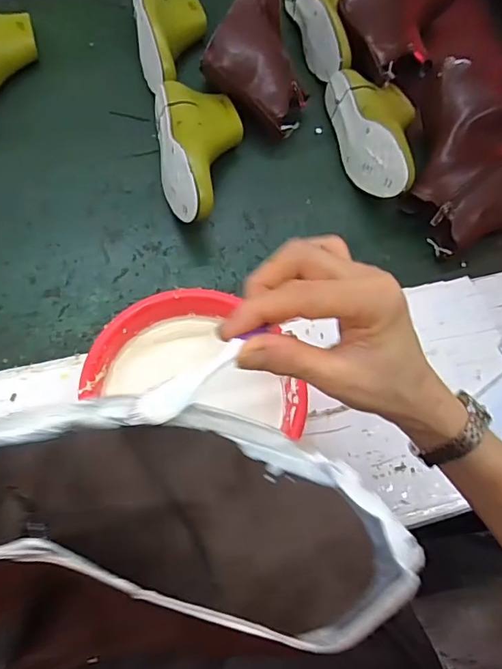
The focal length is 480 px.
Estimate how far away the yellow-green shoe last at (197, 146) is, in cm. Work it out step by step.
Edge pixels: (178, 81), (191, 223)
True span ≈ 18.5 cm
Span in the image = sqrt((191 - 178)^2 + (223 - 81)^2) = 143 px
Depth = focal length * true span / span in the image = 480 * 18.5 / 143 = 62.1 cm
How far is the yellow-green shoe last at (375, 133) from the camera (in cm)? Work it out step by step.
Edge pixels: (348, 68), (387, 198)
True span ≈ 18.7 cm
Span in the image = sqrt((387 - 348)^2 + (198 - 68)^2) = 136 px
Depth = focal length * true span / span in the image = 480 * 18.7 / 136 = 66.0 cm
